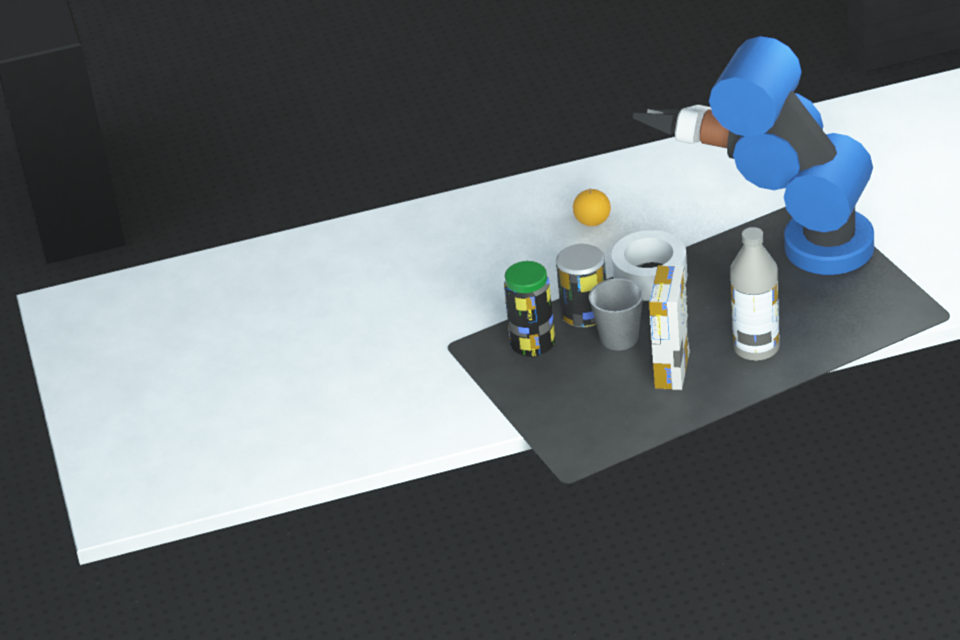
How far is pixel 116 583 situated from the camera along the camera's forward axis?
4.717m

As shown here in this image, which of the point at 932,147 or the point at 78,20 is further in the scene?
the point at 78,20

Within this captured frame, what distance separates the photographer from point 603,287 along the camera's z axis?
4.037 m

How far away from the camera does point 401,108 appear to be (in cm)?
577.6

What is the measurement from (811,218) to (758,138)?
0.150m

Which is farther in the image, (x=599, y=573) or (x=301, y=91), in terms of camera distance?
(x=301, y=91)

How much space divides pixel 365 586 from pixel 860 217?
3.644 feet

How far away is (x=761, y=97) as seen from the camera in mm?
3980

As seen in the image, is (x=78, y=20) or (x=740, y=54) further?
(x=78, y=20)

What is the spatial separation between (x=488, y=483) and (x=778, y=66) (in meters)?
1.142

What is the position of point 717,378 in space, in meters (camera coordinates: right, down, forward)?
(0.350, 0.086, 3.967)

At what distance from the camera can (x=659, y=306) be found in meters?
3.860

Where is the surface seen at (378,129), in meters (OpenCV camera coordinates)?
(-0.216, -0.405, 5.723)

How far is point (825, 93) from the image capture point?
18.616 feet

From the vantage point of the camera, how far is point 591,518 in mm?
4734

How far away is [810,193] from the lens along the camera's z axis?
4.053 metres

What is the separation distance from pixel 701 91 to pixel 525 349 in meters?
1.818
